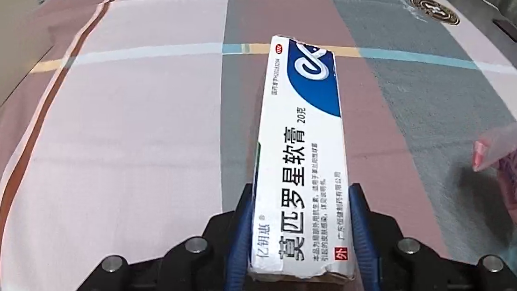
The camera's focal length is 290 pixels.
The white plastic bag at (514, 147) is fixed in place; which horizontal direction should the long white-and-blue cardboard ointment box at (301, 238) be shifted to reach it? right
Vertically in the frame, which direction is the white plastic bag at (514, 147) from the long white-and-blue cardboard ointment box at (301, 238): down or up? up
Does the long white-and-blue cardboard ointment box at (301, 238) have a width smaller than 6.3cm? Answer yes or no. yes
